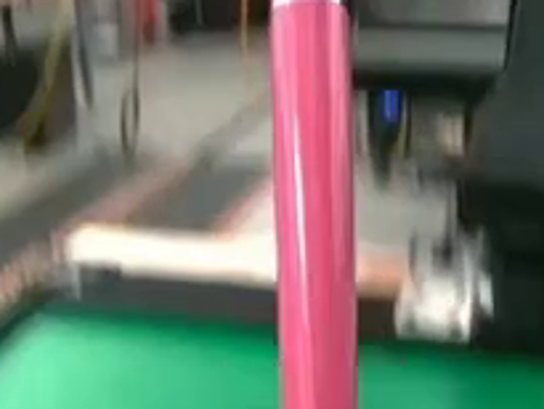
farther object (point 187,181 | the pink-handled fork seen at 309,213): point 187,181
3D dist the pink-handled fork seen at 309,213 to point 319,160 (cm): 0.6
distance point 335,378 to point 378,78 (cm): 88.8
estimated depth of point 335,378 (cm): 9.4
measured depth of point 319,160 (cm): 9.8
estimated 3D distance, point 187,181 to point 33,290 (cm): 303.1
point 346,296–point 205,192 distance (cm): 343.9
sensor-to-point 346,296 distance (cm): 9.7
